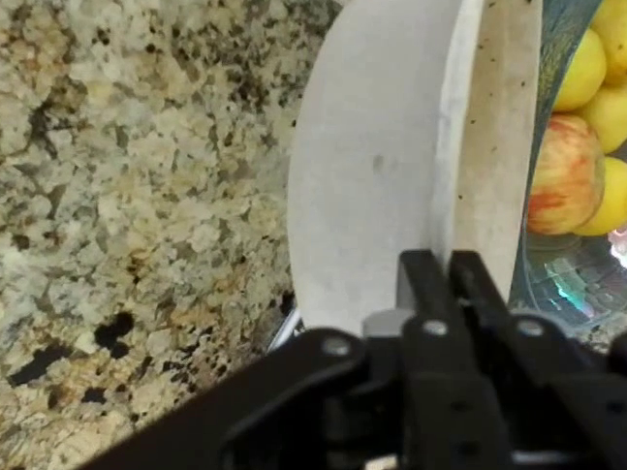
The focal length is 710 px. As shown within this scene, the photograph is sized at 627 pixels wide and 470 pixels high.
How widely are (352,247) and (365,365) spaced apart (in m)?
0.080

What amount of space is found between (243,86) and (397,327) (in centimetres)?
26.3

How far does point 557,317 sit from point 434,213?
1.187ft

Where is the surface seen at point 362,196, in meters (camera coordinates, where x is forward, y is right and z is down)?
(0.192, 0.013, -0.010)

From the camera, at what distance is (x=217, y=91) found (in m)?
0.365

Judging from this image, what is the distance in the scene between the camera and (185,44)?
0.344 meters

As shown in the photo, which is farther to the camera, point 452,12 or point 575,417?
point 452,12

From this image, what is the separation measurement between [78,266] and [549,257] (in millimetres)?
325

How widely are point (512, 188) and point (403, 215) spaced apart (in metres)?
0.101

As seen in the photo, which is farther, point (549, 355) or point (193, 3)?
point (193, 3)

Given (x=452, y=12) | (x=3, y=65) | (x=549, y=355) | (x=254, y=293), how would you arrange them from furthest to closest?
(x=254, y=293) > (x=3, y=65) > (x=452, y=12) > (x=549, y=355)

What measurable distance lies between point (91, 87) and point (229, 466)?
0.859 ft

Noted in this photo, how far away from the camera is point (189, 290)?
1.323ft

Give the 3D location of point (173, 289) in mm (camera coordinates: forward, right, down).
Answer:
(396, -78, 30)

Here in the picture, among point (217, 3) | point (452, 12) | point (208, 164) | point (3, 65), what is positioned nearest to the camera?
point (452, 12)

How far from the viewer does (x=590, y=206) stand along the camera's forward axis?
19.66 inches

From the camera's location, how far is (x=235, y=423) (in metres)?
0.099

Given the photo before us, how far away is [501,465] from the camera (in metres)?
0.085

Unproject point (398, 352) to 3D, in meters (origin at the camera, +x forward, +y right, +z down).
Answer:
(0.123, 0.015, 0.020)

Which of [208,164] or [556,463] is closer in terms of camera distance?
[556,463]

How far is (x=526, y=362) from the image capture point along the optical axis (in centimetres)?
11.8

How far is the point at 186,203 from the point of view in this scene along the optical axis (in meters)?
0.379

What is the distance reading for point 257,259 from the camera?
0.428 meters
